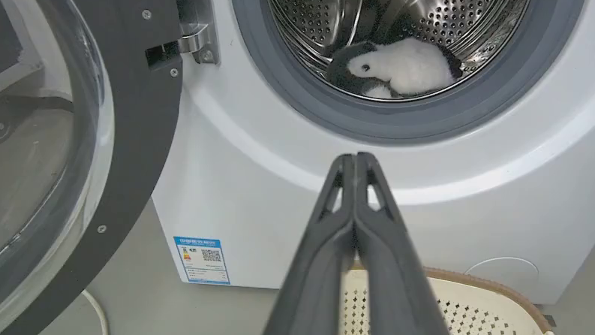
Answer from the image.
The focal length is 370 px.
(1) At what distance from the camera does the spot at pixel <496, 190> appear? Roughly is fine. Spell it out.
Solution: Forty-two centimetres.
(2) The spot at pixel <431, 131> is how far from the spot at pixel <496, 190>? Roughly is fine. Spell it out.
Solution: Eleven centimetres.
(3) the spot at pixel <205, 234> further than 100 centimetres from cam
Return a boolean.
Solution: False
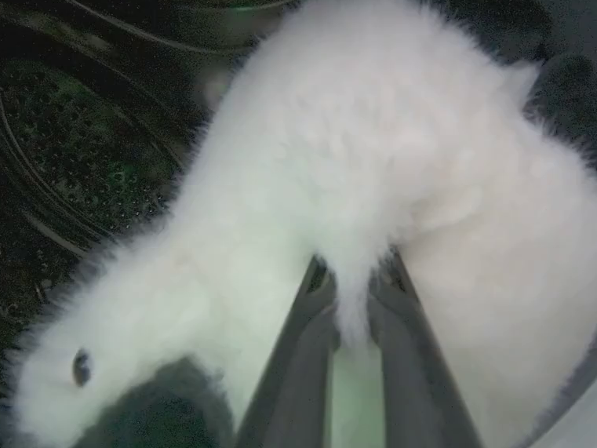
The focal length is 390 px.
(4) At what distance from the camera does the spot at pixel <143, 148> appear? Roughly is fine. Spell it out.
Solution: Forty-five centimetres.
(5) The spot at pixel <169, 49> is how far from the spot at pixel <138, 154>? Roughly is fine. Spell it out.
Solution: Twelve centimetres.
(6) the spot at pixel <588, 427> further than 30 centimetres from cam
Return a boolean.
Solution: False
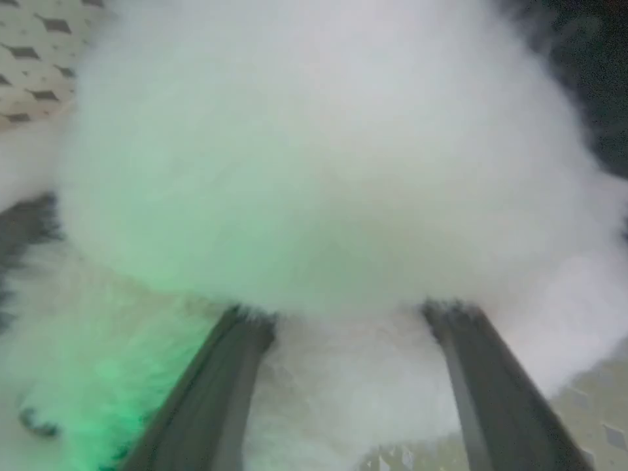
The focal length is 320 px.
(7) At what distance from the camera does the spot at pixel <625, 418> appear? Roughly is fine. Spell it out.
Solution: Eight centimetres.
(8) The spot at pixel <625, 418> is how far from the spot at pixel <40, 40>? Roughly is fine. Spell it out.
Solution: Twenty-two centimetres.
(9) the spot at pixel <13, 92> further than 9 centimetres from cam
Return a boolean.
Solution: True
